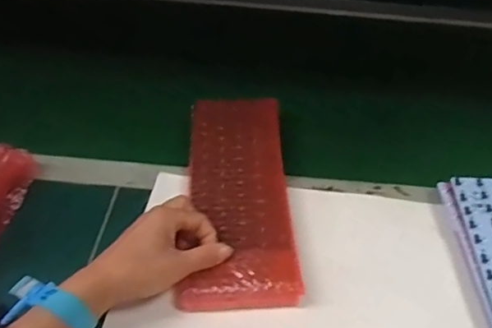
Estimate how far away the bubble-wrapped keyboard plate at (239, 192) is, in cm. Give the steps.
Edges: (231, 100), (239, 309)
Actual size: about 22.2 cm
Size in pixels = sqrt((239 - 231)^2 + (309 - 100)^2) = 209 px
Focal length: about 510 px
Distance = focal length * actual size / size in pixels = 510 * 22.2 / 209 = 54.2 cm
